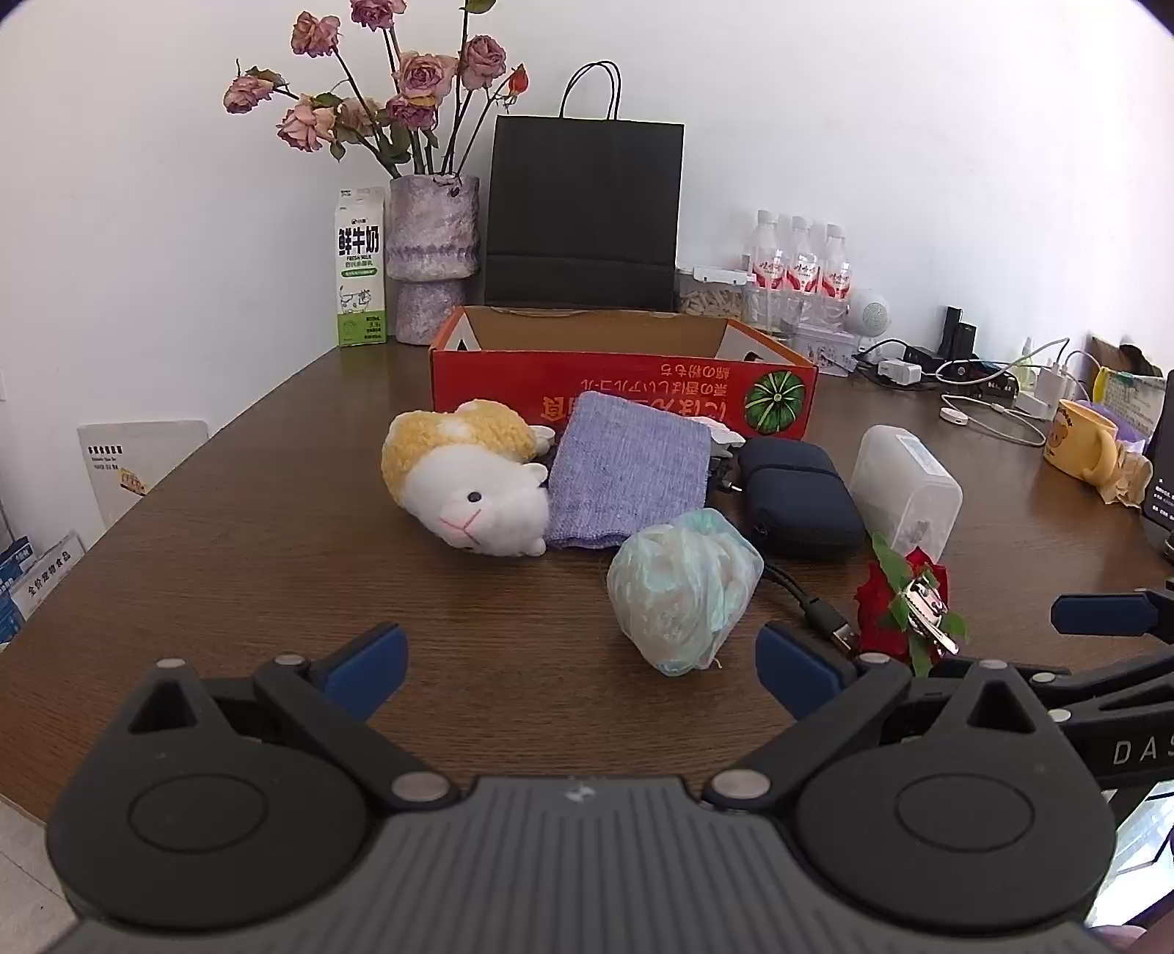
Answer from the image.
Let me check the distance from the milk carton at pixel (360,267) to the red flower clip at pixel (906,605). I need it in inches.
29.6 in

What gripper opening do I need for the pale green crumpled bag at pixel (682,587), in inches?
2.5 in

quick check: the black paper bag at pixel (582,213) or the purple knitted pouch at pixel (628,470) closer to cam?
the purple knitted pouch

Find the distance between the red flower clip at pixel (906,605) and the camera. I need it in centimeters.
21.0 cm

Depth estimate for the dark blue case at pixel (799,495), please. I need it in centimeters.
31.5 cm

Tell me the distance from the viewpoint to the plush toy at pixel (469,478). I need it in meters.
0.274 m

